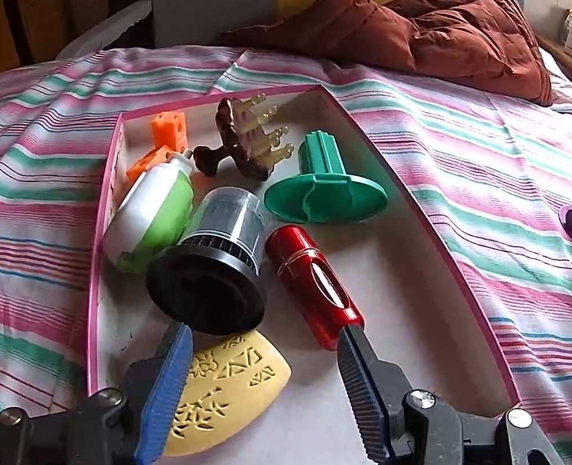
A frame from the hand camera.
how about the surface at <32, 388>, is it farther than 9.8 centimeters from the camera Yes.
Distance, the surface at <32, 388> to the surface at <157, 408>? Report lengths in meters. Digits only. 0.135
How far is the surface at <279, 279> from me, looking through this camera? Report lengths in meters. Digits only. 0.199
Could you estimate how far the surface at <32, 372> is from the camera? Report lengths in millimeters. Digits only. 148
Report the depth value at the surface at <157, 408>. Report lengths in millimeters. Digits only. 74
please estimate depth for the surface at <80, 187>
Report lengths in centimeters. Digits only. 25.4
